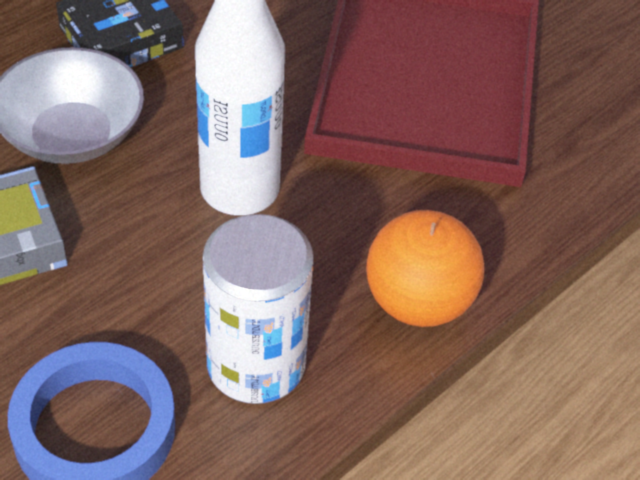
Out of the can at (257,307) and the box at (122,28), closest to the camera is the can.
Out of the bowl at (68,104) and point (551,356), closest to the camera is the bowl at (68,104).
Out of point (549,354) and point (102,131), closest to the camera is point (102,131).
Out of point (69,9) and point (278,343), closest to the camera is point (278,343).
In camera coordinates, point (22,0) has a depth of 1053 mm.
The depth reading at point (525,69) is 1021 mm.
